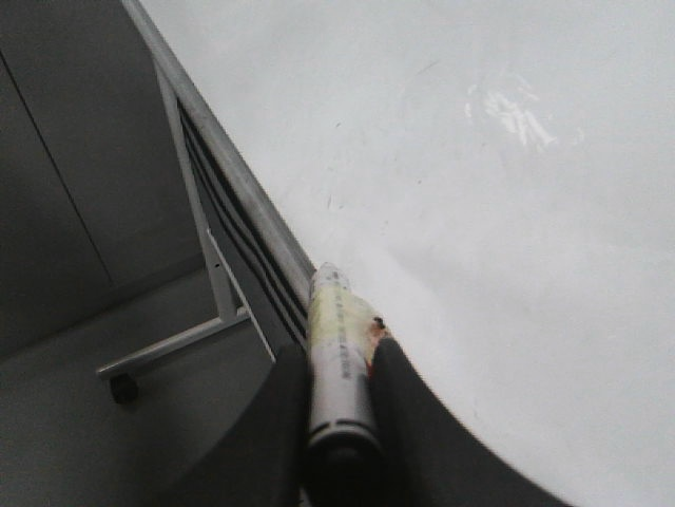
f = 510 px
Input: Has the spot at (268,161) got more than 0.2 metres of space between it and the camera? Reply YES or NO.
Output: YES
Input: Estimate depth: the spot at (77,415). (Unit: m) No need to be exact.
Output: About 1.15 metres
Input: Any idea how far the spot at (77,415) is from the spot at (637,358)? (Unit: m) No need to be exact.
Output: About 1.23 metres
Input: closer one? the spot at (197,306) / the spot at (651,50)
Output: The spot at (651,50)
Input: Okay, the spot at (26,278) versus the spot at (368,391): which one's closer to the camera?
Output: The spot at (368,391)
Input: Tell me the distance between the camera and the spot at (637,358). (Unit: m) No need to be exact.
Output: About 0.18 metres
